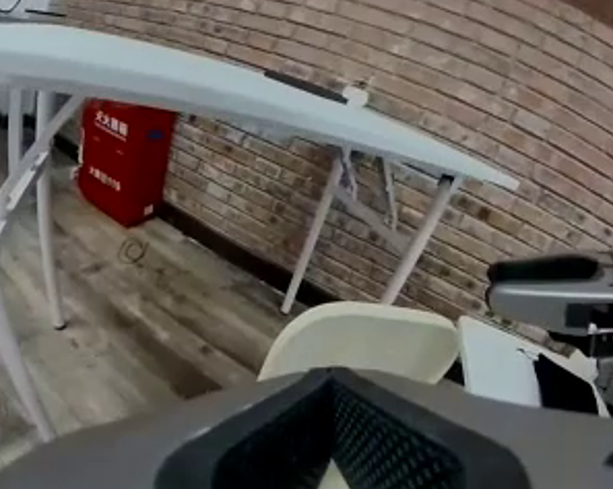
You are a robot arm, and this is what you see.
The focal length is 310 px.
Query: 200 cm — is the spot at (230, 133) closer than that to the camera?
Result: yes
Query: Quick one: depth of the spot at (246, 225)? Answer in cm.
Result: 121.3 cm
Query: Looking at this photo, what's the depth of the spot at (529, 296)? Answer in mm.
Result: 190 mm
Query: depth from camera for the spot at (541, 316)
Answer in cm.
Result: 18.4 cm
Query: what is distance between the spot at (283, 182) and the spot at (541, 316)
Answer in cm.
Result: 97.3 cm
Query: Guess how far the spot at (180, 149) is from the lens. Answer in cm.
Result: 121.8 cm
